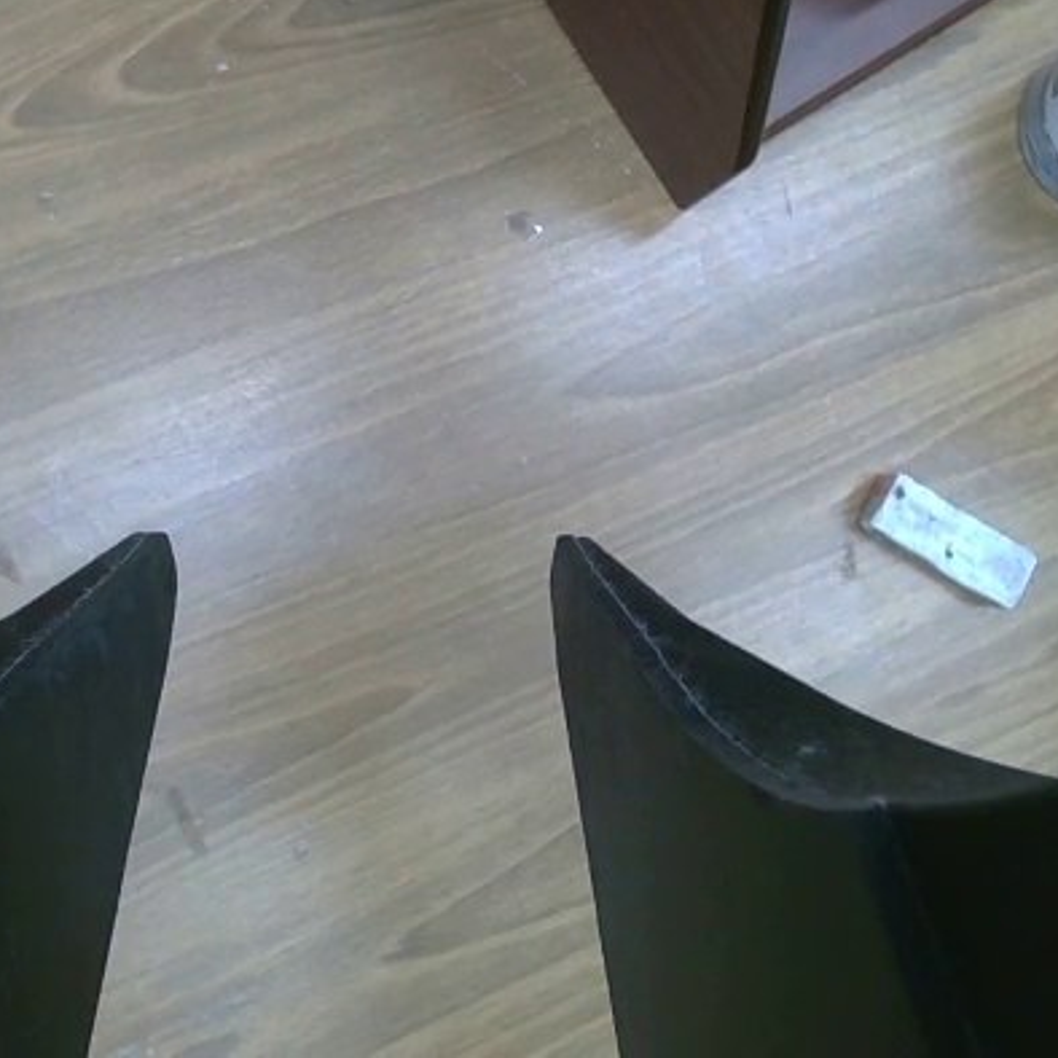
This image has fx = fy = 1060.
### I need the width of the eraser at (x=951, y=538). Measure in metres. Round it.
0.02 m

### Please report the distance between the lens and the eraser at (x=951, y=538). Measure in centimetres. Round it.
33 cm

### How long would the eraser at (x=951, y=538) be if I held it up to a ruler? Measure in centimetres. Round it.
6 cm

